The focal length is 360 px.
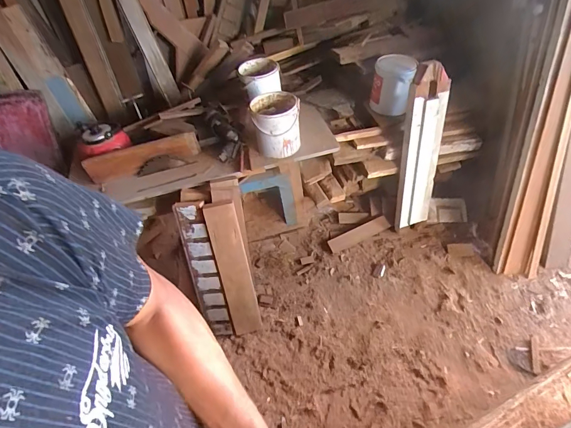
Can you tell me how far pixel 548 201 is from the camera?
152.2 cm

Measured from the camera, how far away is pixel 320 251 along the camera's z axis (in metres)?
1.774

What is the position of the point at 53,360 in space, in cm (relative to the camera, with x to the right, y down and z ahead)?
(-13.5, 8.5, 20.8)

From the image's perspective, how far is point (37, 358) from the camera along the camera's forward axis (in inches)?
7.81

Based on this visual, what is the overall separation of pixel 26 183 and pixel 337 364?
1.418 meters

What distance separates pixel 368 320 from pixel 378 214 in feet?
1.812

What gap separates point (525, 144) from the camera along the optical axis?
143.8 centimetres

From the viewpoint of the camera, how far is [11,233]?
0.198 m

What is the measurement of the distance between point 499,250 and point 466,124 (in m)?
0.603

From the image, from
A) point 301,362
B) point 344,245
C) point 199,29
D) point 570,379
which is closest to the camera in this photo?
point 570,379

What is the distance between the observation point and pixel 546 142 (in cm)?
139.1

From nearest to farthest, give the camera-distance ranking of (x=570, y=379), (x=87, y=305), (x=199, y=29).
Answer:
(x=87, y=305), (x=570, y=379), (x=199, y=29)

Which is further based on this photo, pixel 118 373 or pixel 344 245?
pixel 344 245

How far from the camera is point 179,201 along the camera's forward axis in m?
1.377

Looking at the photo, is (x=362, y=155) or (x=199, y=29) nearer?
(x=362, y=155)

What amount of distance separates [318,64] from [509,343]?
4.879ft

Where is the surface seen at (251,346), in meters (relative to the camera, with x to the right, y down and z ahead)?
(-0.143, 0.553, 1.484)

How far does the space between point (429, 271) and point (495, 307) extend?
0.304m

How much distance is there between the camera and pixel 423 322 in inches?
60.10

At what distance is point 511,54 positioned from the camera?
1.334 meters

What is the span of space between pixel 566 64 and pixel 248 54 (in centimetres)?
135.4

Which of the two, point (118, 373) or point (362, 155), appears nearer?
point (118, 373)

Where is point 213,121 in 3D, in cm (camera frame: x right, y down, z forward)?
(-32.9, -42.0, 161.6)
